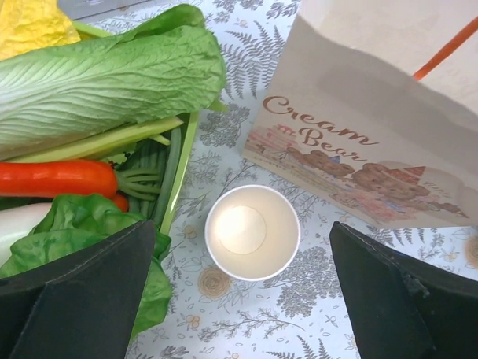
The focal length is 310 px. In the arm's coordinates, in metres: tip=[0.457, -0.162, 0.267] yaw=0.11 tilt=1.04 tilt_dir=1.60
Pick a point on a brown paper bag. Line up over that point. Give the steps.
Brown paper bag: at (393, 118)
Spot straight below the gripper: (218, 235)
Gap right in the picture: about 0.087 m
Gap up in the picture: about 0.064 m
Picture right, in the arm's axes = (cos(yaw), sin(yaw)) = (cos(0.11), sin(0.11)) = (0.994, 0.110)
Picture up, in the arm's axes = (-sin(yaw), cos(yaw)) = (-0.110, 0.994)
Move = gap right * picture right + gap up * picture up = 0.087 * (0.994, 0.110) + 0.064 * (-0.110, 0.994) = (0.079, 0.073) m
Goal = tip + move = (0.457, -0.162) + (0.079, 0.073) = (0.536, -0.089) m
Length of the move = sqrt(0.079^2 + 0.073^2) = 0.108 m
Lined up to begin with (within 0.02 m)? 0.108 >= 0.02, so no
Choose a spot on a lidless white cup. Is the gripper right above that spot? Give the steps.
Lidless white cup: at (251, 231)
Spot straight below the gripper: (218, 235)
Gap right in the picture: about 0.043 m
Gap up in the picture: about 0.005 m
Picture right, in the arm's axes = (cos(yaw), sin(yaw)) = (cos(0.11), sin(0.11)) = (0.994, 0.110)
Picture up, in the arm's axes = (-sin(yaw), cos(yaw)) = (-0.110, 0.994)
Move = gap right * picture right + gap up * picture up = 0.043 * (0.994, 0.110) + 0.005 * (-0.110, 0.994) = (0.042, 0.010) m
Goal = tip + move = (0.457, -0.162) + (0.042, 0.010) = (0.499, -0.152) m
Length of the move = sqrt(0.042^2 + 0.010^2) = 0.043 m
Lined up (within 0.02 m)? 0.043 >= 0.02, so no
